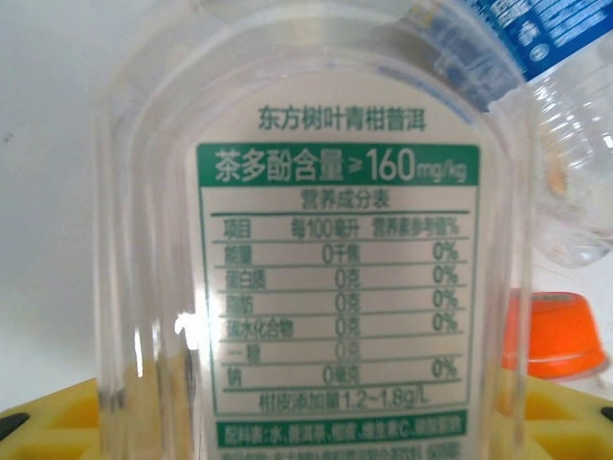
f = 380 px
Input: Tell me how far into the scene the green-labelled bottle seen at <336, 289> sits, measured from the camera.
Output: Around 0.048 m.
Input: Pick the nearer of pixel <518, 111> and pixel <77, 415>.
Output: Pixel <77, 415>.
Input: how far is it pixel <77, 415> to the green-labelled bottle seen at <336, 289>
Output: Around 0.052 m.
